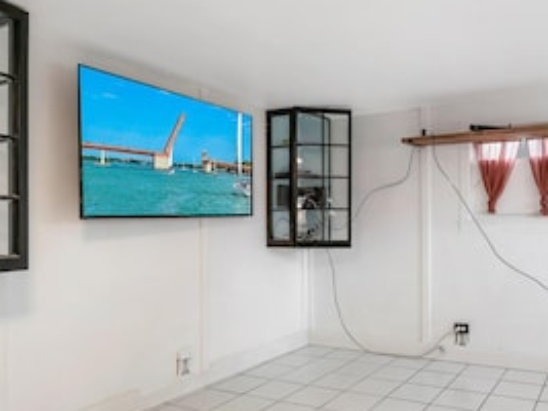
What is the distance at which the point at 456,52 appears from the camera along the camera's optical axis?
9.27ft

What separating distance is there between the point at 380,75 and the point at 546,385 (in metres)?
2.67

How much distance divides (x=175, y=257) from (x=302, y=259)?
4.96 feet

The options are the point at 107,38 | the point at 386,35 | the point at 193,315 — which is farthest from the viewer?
the point at 193,315

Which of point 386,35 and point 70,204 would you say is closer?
point 386,35

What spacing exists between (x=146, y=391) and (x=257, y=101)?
2.41 metres

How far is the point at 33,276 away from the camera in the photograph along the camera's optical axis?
122 inches

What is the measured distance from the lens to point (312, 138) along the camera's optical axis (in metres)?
4.54

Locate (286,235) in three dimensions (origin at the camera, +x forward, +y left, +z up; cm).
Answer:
(448, -18, -27)

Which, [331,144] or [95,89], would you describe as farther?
[331,144]

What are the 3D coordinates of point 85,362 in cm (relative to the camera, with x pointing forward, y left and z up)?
(329, 103, -93)

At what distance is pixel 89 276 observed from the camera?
3.33 metres

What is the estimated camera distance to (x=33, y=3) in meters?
2.78

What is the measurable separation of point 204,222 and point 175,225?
255mm

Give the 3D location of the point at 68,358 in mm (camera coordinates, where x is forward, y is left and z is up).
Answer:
(3213, 1095, -882)

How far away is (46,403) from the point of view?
312 cm

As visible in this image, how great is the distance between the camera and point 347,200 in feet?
14.7

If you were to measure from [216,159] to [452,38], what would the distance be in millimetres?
2057

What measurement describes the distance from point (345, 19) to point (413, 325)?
2890mm

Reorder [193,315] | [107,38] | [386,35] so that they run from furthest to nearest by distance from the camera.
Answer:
[193,315]
[107,38]
[386,35]

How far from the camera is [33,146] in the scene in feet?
10.2

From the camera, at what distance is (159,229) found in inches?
147

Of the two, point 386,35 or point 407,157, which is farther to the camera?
point 407,157
